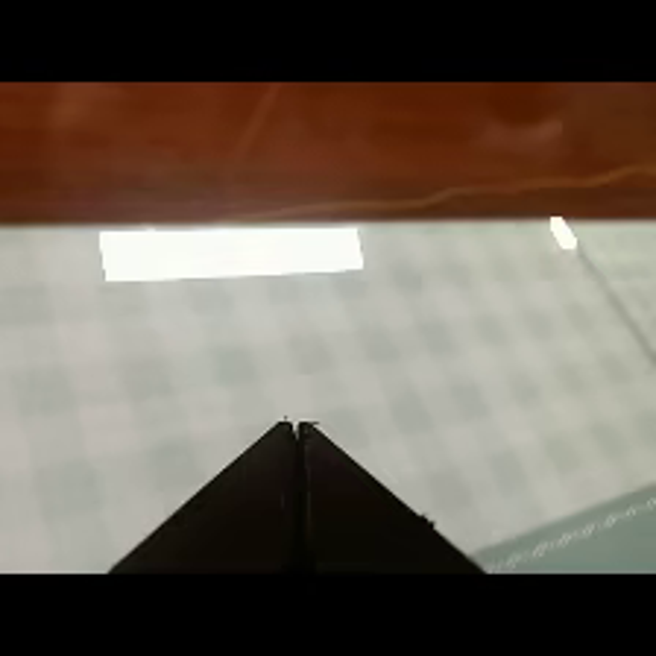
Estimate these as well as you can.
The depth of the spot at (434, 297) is 72.2 cm.
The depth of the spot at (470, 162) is 77.4 cm.
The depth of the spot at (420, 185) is 76.4 cm.
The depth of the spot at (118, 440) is 50.4 cm.
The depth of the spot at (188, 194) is 64.7 cm.
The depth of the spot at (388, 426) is 61.3 cm.
